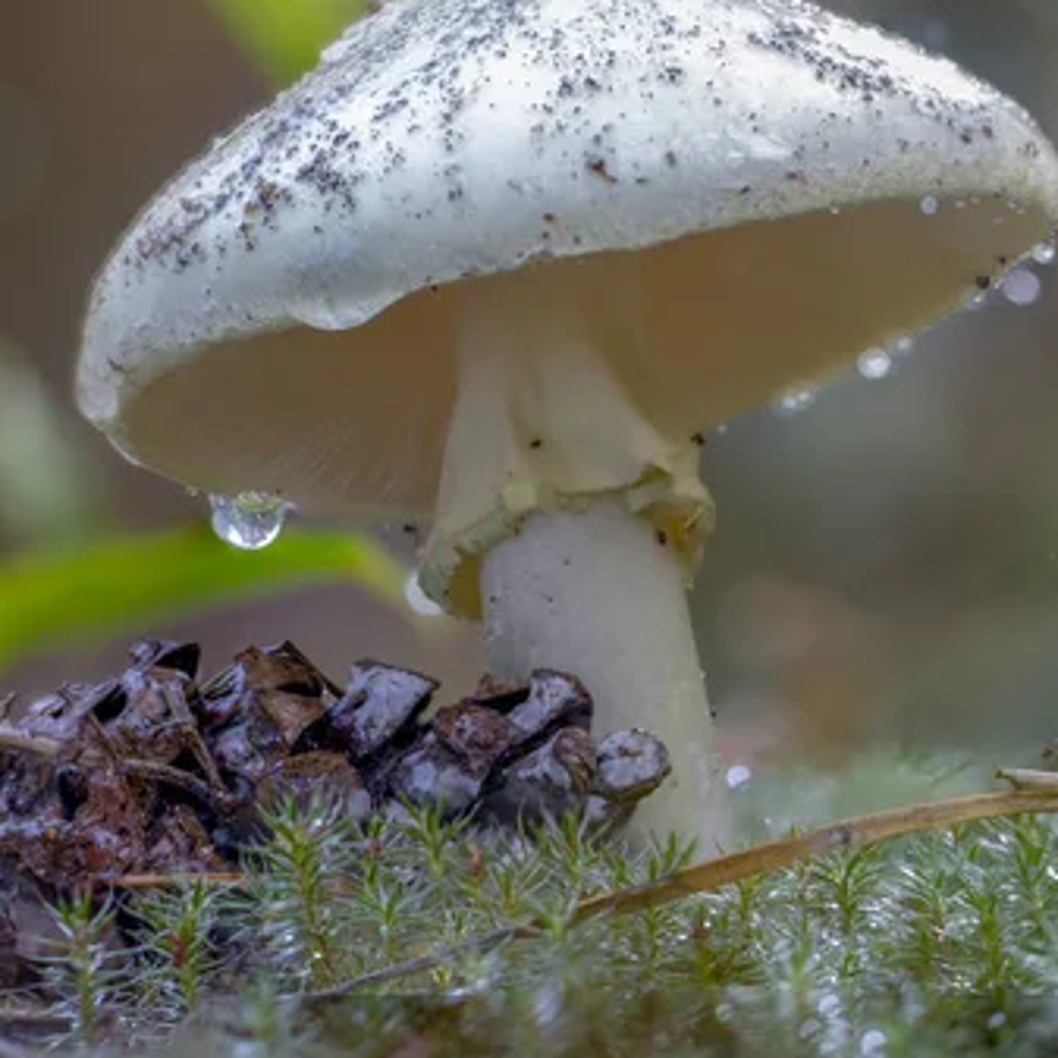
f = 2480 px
Range to the leaf at (89, 598) in millimetres? -> 213 mm
Compute the depth of the mushroom in camera coordinates. [millimetres] -> 171 mm
Is the separation between the point at (255, 682) and the camera under 80 mm? -> no
From where the camera stands, is the point at (158, 855) or the mushroom stem closer? -> the point at (158, 855)
Measure how far the leaf at (89, 598) and the mushroom stem at (613, 645) are from each other. [millimetres] -> 58 mm
How far would I have to move to get from the point at (158, 855) to the mushroom at (560, 280) in a straight line in millimetres? -> 52 mm
Please tell me the depth of the point at (343, 459) as seen from the camera. [millimetres] -> 200 mm
What's the depth of the point at (758, 877) in this frame in millimetres? -> 140 mm
